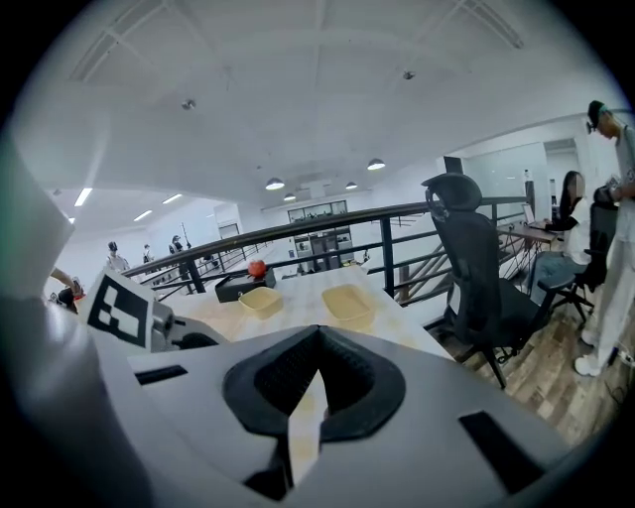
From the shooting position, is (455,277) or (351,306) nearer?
(351,306)

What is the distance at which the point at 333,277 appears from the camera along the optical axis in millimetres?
660

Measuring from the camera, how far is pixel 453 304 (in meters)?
0.610

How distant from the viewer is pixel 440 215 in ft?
1.751

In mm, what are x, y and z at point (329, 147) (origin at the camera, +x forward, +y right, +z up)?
(4160, 313, 3320)

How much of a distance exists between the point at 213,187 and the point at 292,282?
13.542 feet

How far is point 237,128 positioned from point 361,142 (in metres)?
3.556

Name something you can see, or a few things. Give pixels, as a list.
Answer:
- black office chair (477,278)

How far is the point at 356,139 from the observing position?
152.20 inches

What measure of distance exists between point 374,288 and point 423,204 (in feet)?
2.669

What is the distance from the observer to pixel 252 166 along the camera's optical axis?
13.503ft

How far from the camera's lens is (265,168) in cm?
446.0

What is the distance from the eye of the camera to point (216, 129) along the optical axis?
7.250 feet

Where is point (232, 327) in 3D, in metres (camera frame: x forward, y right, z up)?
(0.396, -0.270, -0.234)

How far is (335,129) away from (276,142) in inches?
64.83

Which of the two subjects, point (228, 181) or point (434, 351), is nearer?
point (434, 351)

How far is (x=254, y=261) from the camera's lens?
2.093ft

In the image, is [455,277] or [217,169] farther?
[217,169]
